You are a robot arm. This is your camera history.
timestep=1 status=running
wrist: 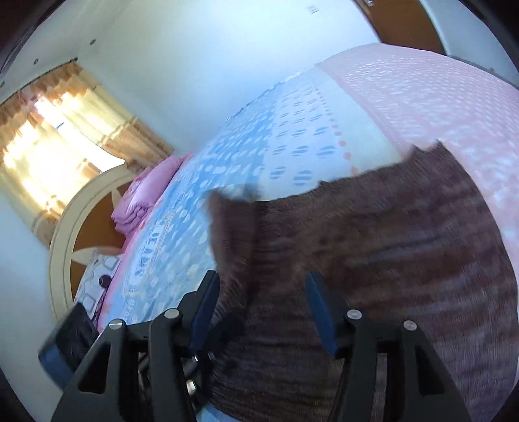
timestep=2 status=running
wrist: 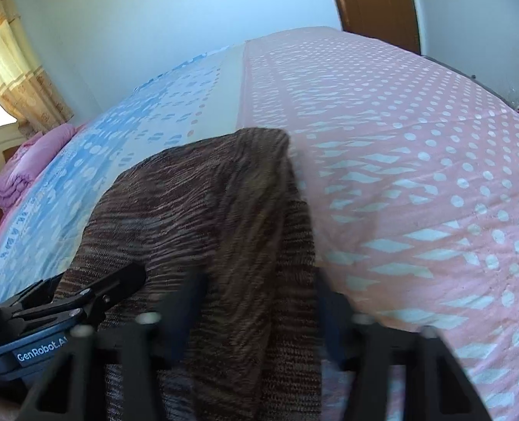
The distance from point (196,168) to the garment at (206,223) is five centimetres.
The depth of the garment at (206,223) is thirteen centimetres.
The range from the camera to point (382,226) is twelve centimetres.
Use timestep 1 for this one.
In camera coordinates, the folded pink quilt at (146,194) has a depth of one hundred three centimetres.
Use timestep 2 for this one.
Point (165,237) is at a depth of fourteen centimetres.
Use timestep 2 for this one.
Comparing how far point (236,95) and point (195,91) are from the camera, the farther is point (195,91).
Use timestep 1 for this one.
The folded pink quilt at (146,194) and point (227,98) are one hundred thirty-two centimetres apart.
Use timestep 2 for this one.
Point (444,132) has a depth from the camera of fifteen centimetres.
